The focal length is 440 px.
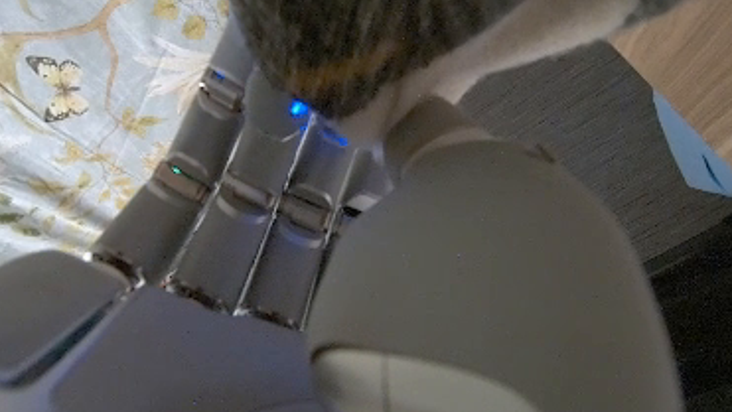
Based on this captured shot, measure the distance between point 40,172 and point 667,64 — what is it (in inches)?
27.42

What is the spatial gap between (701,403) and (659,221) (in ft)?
2.06

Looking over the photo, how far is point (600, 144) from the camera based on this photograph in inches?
64.39

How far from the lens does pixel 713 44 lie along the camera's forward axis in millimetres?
422

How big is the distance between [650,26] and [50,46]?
58.2 cm

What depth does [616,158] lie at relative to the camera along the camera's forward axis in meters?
1.61

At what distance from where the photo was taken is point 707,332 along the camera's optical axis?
1.28 meters

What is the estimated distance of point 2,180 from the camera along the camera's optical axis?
0.47 m

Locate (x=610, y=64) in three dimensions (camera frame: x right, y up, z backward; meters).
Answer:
(0.795, 0.438, -1.620)

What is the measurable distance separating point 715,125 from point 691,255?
119.7 cm

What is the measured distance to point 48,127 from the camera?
446mm

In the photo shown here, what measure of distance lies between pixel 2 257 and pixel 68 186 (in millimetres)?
162

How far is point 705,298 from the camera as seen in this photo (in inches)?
53.90

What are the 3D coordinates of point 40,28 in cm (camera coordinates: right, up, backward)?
(-30.3, 15.3, -36.7)

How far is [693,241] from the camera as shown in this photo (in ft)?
4.89

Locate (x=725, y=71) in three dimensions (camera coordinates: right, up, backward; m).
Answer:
(0.299, 0.105, -0.428)

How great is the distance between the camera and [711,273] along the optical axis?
1404 millimetres
